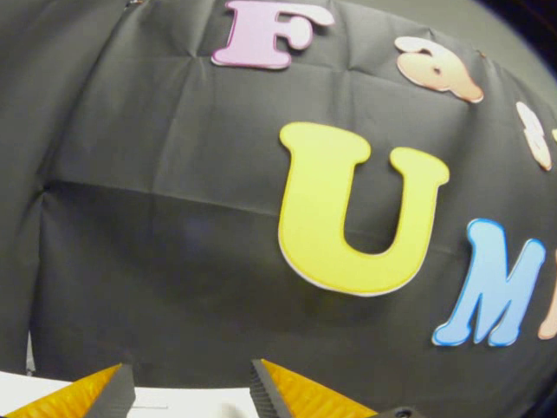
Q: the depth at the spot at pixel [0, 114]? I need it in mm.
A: 327 millimetres
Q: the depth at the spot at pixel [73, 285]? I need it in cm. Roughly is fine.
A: 47 centimetres
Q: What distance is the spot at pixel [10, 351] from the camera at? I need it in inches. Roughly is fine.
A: 13 inches
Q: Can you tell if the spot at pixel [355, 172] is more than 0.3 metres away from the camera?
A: yes
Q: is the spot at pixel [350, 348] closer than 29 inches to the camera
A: yes
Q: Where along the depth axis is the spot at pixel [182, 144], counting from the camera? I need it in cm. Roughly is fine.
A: 54 centimetres
